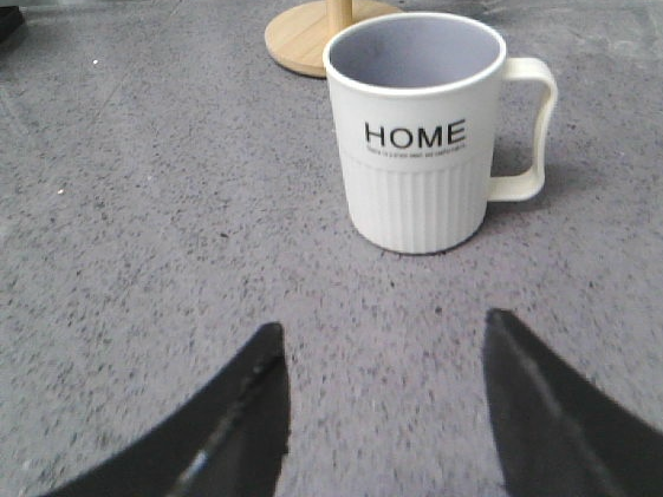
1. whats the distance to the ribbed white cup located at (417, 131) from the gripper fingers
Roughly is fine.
148 mm.
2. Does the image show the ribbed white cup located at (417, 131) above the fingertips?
Yes.
